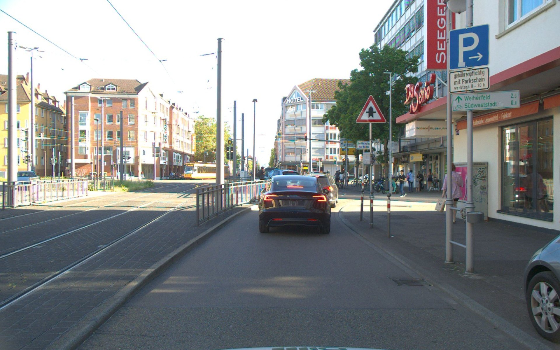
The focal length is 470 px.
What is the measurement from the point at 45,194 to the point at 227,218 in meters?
10.1

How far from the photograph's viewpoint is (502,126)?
1368cm

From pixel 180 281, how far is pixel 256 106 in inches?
632

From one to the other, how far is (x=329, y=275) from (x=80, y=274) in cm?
362

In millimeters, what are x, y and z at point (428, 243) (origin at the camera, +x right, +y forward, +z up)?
(3058, 10023, -1443)

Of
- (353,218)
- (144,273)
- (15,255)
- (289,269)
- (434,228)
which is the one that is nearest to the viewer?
(144,273)

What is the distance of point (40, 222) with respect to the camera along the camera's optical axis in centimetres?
1367

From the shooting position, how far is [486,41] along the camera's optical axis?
700cm

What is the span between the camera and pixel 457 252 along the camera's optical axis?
8900mm

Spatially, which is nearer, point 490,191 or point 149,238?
point 149,238

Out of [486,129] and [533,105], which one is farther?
[486,129]

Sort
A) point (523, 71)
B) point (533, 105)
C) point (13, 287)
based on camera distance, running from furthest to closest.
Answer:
1. point (533, 105)
2. point (523, 71)
3. point (13, 287)

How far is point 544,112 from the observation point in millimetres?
11473

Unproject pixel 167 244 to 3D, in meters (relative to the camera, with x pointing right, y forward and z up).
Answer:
(-2.31, 9.32, -1.36)

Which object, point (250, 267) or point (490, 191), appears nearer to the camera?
point (250, 267)

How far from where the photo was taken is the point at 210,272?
23.9ft

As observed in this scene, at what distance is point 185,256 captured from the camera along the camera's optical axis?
8527mm

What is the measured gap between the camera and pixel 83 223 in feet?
42.7

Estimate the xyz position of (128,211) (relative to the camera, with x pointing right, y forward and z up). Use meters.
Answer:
(-5.75, 17.31, -1.36)

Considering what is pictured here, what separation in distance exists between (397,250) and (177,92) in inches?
766

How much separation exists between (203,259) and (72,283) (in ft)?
8.78

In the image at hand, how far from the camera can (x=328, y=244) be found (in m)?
10.2

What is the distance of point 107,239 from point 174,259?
2.86 m
